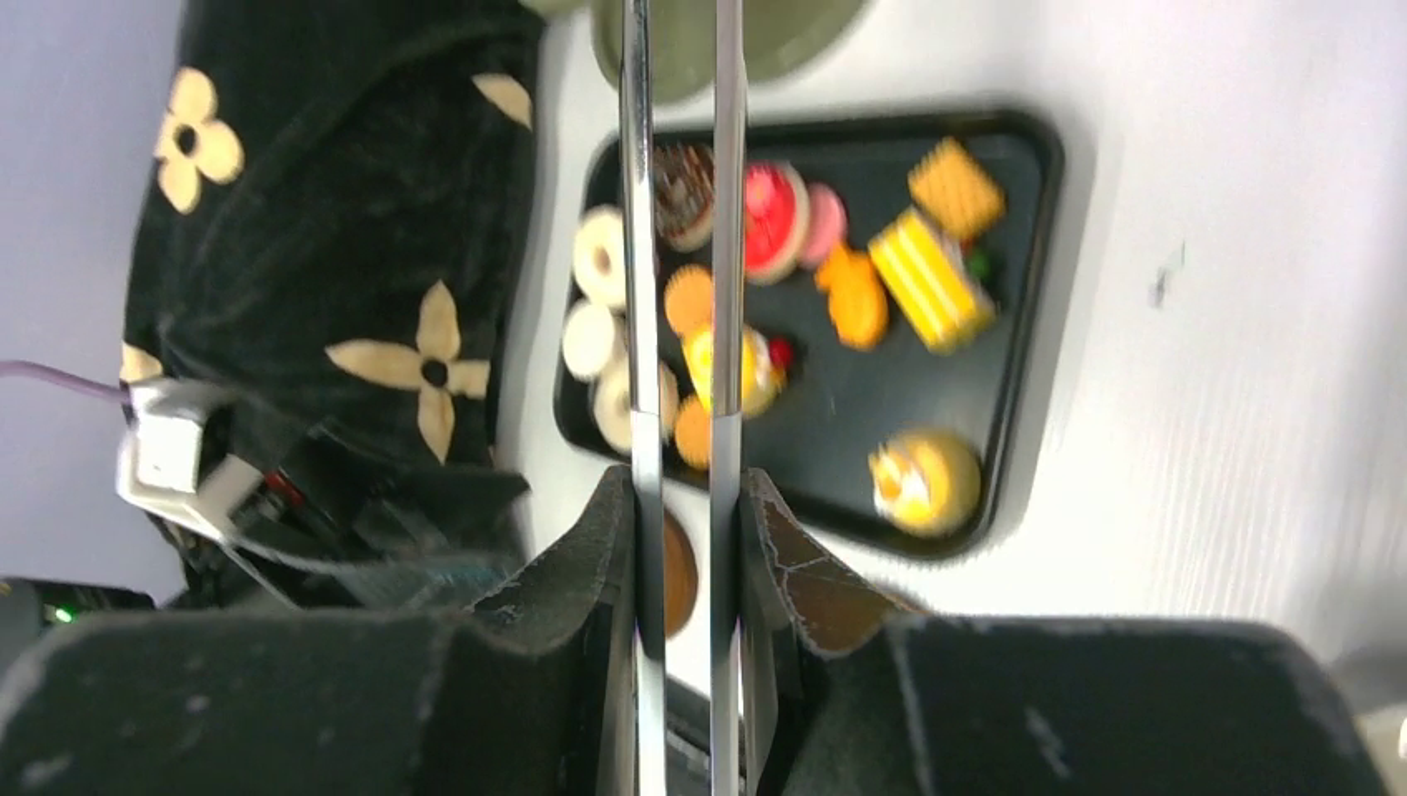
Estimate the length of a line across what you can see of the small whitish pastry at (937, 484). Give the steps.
True span ≈ 5.3 cm
Opposite edges: (873, 484), (979, 484)
Span in pixels = 979 - 873 = 106 px
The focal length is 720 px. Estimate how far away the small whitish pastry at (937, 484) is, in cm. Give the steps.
Depth = focal length · true span / span in pixels = 720 · 5.3 / 106 = 36.0 cm
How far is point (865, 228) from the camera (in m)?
0.42
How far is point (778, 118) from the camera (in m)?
0.44
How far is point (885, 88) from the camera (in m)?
0.42
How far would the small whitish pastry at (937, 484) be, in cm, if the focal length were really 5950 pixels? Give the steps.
Depth = focal length · true span / span in pixels = 5950 · 5.3 / 106 = 297.5 cm
